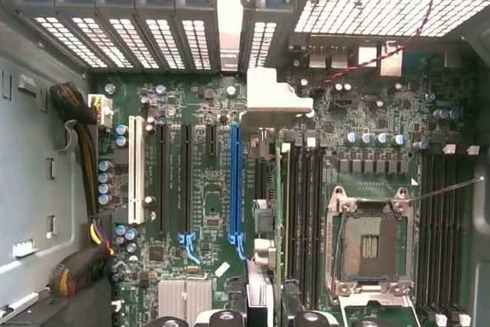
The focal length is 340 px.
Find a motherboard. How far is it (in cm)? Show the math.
Pixel: (206, 195)
Opposite edges: (102, 206), (469, 200)
Size in the image = √((469 - 102)² + (206 - 200)²) = 367 px
Real size ≈ 31.6 cm
Depth = focal length · real size / size in the image = 340 · 31.6 / 367 = 29.3 cm
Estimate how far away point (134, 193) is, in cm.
26.8
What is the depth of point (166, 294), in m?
0.28
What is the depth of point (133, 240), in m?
0.28
